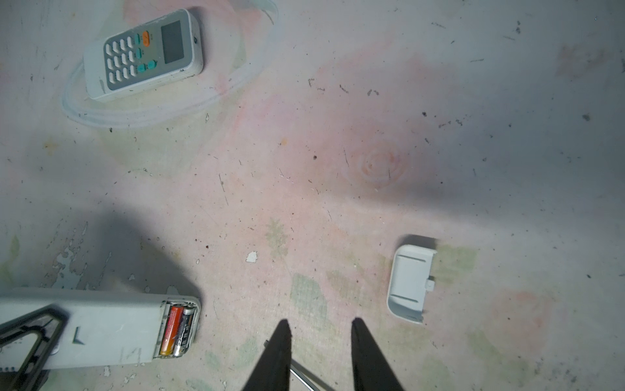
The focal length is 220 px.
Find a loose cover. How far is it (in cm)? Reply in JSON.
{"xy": [411, 282], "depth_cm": 18.1}
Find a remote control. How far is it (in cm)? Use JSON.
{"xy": [111, 333], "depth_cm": 16.8}
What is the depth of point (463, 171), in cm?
17.3
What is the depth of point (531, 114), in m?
0.16
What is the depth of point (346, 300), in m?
0.19
